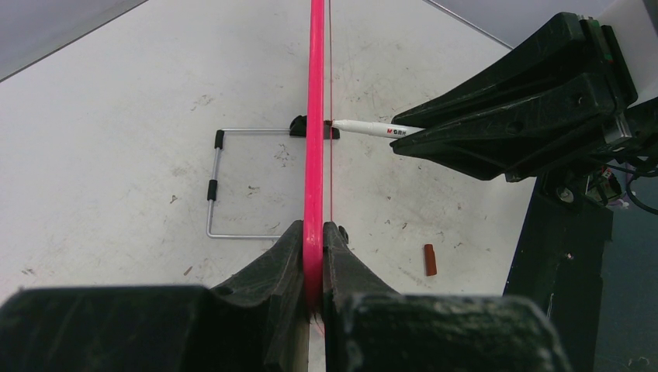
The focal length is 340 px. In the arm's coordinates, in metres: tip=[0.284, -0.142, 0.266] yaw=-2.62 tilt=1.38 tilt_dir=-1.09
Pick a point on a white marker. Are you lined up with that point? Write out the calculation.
White marker: pixel (380, 129)
Where the gripper would land if it went straight down: (274, 311)
Gap right in the image ≈ 0.050 m
Gap up in the image ≈ 0.091 m
Image right, in the arm's axes = (cos(yaw), sin(yaw)) = (cos(-2.62), sin(-2.62)) = (-0.867, -0.498)
Image up, in the arm's axes = (-sin(yaw), cos(yaw)) = (0.498, -0.867)
Move = gap right * image right + gap up * image up = 0.050 * (-0.867, -0.498) + 0.091 * (0.498, -0.867) = (0.002, -0.104) m
New position = tip + move = (0.284, -0.142) + (0.002, -0.104) = (0.286, -0.246) m
Length of the move = sqrt(0.002^2 + (-0.104)^2) = 0.104 m
Lined up (within 0.02 m)? 0.104 >= 0.02, so no
